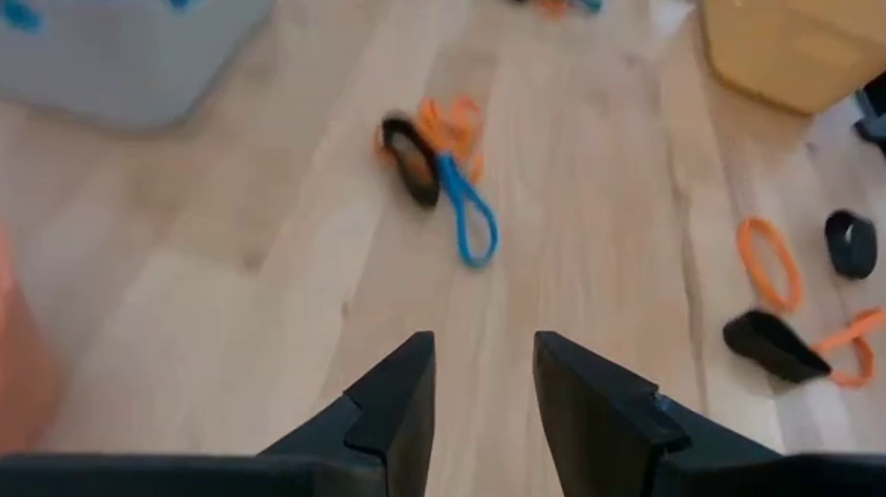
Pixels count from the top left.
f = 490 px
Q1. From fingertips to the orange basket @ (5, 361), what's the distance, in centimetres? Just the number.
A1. 13.4

